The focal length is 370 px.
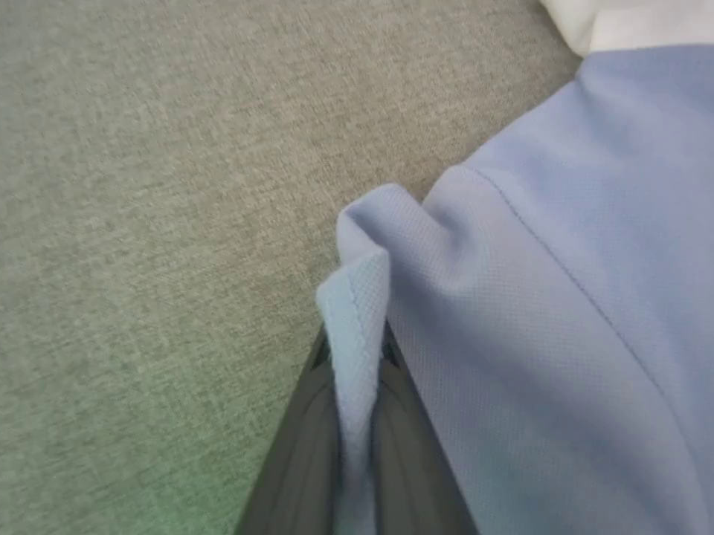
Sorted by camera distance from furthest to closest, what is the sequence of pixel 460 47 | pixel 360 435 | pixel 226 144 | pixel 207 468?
pixel 460 47
pixel 226 144
pixel 207 468
pixel 360 435

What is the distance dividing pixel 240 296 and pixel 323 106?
0.072m

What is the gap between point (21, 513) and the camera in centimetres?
9.2

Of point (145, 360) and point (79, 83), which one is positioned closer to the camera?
point (145, 360)

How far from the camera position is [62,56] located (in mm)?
127

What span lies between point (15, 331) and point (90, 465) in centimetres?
4.2

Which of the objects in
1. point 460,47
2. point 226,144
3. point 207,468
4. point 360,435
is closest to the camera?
point 360,435

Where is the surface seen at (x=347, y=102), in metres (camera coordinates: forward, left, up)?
(0.130, 0.003, 0.059)

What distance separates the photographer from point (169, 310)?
0.348 feet

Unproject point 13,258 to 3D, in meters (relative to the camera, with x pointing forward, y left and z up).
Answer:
(0.105, 0.099, 0.002)

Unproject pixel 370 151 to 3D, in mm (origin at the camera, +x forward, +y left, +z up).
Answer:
(125, -4, 40)

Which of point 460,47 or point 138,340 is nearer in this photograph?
point 138,340

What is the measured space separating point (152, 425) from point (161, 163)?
0.078 metres

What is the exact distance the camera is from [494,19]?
15.0 centimetres

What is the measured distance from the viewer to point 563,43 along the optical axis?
150 millimetres

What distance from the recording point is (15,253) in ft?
0.347

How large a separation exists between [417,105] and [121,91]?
0.103 meters

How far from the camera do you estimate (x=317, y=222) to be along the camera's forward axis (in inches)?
4.60

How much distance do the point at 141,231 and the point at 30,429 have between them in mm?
59

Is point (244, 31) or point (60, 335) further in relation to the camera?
point (244, 31)

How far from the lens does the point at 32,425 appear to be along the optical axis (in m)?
0.096

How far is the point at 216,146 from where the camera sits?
12.0 cm

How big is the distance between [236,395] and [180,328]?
0.082 ft
